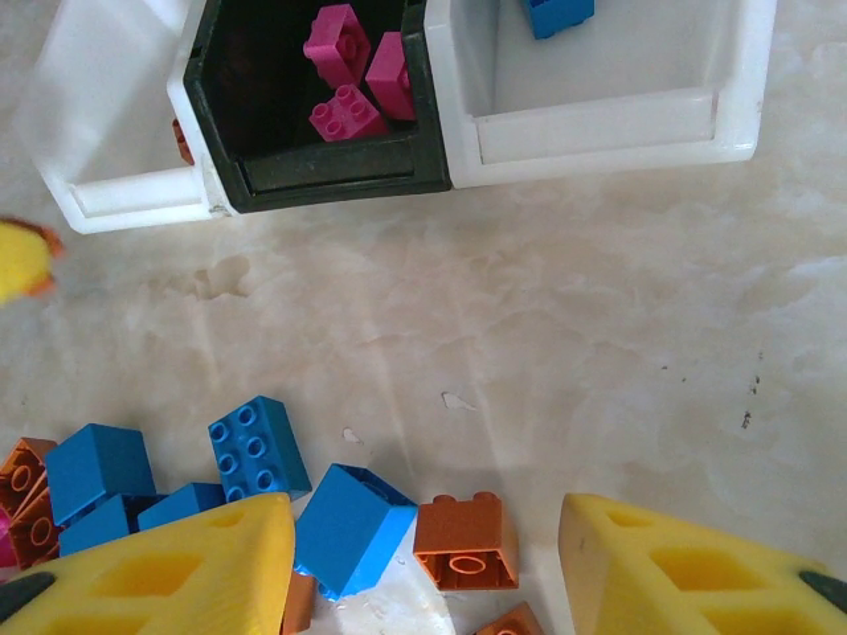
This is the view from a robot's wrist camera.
Input: Which way, right or left in the image, would the six-stud blue brick seen at (553, 23) be shoved if the blue lego seen at (354, 523) were pushed straight into it?
Output: right
Input: Nudging the six-stud blue brick seen at (553, 23) sideways with fingers on its right side in the camera's view: away from the gripper or toward the gripper?
Output: toward the gripper
